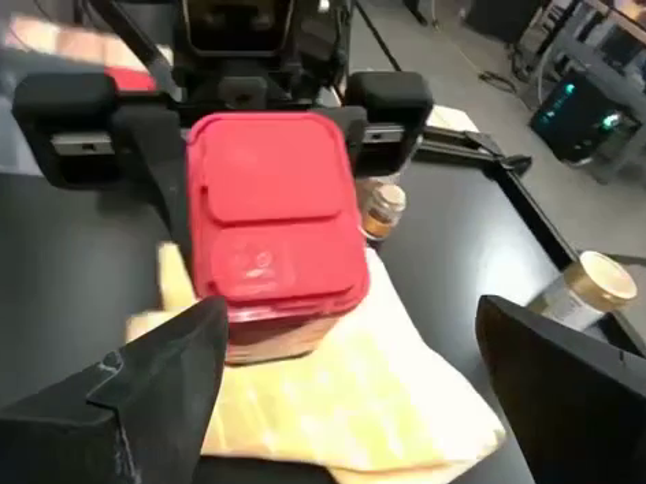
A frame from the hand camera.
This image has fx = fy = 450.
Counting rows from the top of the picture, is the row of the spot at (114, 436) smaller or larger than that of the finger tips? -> larger
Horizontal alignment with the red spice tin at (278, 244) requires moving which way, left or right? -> left
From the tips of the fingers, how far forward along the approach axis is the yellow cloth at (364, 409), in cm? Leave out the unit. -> 18.2
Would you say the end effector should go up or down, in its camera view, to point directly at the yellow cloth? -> down
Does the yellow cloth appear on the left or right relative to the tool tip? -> right
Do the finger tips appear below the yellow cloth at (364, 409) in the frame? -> no
